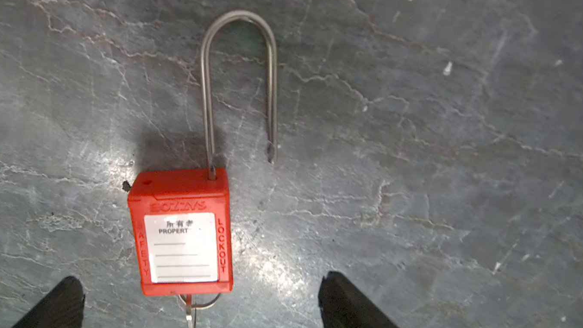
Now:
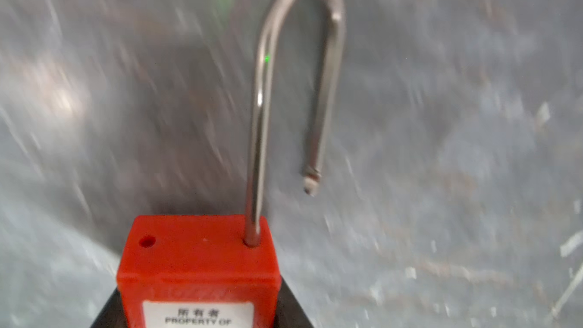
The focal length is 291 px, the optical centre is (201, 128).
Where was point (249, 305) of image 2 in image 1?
moved
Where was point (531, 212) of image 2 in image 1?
[520, 322]
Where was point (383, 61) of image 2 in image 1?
[369, 251]
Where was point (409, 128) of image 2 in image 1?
[398, 281]
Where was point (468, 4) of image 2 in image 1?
[411, 221]
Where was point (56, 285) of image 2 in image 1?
out of view
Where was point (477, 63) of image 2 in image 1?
[429, 245]
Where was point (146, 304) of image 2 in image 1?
moved
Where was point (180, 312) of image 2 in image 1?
moved
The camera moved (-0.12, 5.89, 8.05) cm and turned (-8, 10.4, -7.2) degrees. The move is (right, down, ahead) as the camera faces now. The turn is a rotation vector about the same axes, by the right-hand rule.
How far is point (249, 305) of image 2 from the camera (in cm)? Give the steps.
Same point in image 1: it moved, so can't triangulate
Estimated depth ≈ 7.0 cm
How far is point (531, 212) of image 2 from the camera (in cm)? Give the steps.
Same point in image 1: (520, 322)
Lens distortion: small, but non-square pixels can throw off triangulation
Estimated depth ≈ 10.9 cm
